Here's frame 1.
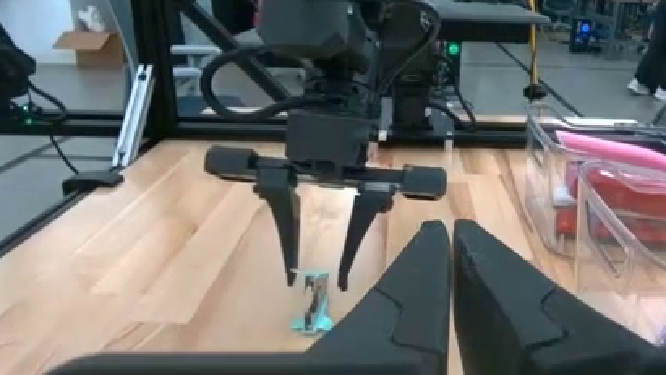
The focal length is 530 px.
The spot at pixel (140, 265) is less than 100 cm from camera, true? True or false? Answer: True
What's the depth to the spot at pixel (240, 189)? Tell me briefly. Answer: The camera is 62.6 cm from the spot at pixel (240, 189).
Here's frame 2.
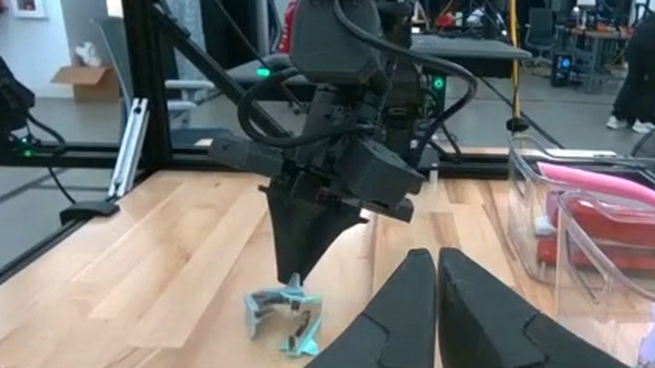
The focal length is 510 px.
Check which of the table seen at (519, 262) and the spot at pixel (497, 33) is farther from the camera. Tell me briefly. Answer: The spot at pixel (497, 33) is farther.
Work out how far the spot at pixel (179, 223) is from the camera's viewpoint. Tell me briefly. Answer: Its depth is about 61.8 cm.
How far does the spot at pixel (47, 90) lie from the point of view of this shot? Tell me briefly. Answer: Estimated at 541.8 cm.
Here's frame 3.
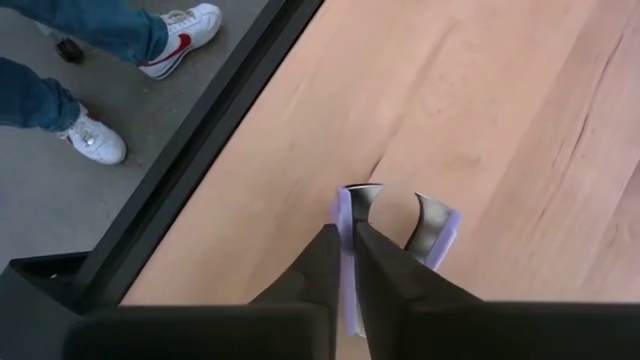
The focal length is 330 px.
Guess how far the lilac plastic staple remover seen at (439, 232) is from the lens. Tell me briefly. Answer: Depth: 12.4 cm.
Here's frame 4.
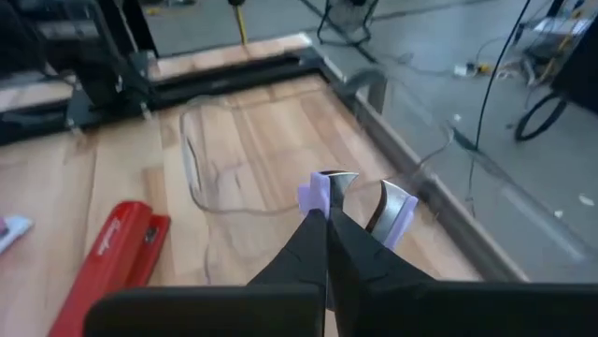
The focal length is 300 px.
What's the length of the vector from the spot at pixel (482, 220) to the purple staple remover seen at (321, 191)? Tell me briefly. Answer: About 31.3 cm.
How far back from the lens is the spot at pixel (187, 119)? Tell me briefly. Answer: 49.6 cm, roughly.
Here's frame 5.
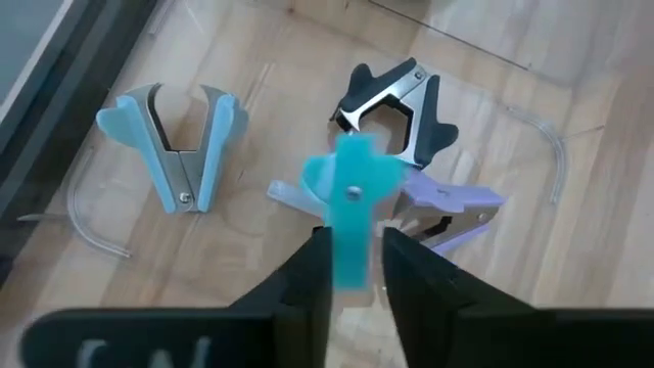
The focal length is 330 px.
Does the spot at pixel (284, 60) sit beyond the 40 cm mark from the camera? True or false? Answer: False
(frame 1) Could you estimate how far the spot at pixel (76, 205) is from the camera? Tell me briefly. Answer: Close to 60.4 cm.
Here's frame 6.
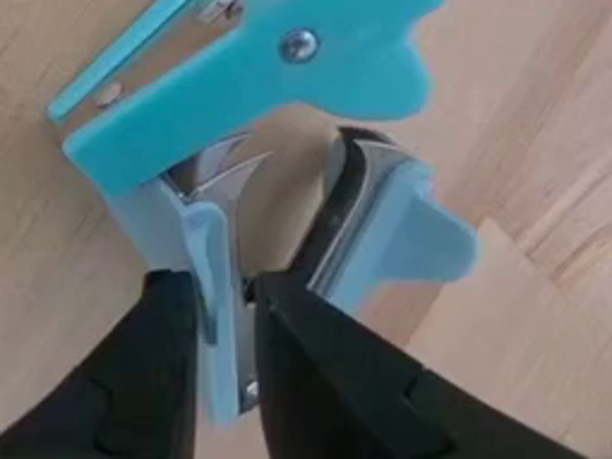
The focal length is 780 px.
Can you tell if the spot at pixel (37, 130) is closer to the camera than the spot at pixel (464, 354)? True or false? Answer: True
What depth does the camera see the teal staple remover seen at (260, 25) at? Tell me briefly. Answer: I'd estimate 9.4 cm.
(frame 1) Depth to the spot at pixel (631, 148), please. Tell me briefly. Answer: 53.1 cm or so.
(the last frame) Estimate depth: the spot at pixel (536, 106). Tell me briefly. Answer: It's roughly 18.6 cm from the lens.
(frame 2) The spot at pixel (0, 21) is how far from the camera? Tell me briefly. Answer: Roughly 510.0 cm from the viewpoint.
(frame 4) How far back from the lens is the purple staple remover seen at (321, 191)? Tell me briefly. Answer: Roughly 11.6 cm from the viewpoint.
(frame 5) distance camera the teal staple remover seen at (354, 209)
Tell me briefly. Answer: That's 11.1 cm.
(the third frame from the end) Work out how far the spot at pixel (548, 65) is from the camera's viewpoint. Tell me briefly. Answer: Close to 196.6 cm.
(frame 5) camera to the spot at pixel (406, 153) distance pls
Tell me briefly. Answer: 14.1 cm or so.
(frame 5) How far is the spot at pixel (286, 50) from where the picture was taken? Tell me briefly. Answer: It's roughly 17.0 cm from the lens.
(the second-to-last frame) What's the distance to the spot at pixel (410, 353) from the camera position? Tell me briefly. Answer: I'd estimate 8.0 cm.
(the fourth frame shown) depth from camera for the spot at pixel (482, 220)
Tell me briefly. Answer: Approximately 34.7 cm.
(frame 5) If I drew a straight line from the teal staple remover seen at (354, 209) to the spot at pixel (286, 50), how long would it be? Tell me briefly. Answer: Estimated: 10.2 cm.
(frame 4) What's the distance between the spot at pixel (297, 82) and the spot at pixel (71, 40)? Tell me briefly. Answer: Looks like 34.8 cm.
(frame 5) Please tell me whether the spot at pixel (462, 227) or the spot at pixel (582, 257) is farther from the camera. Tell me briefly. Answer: The spot at pixel (582, 257) is more distant.
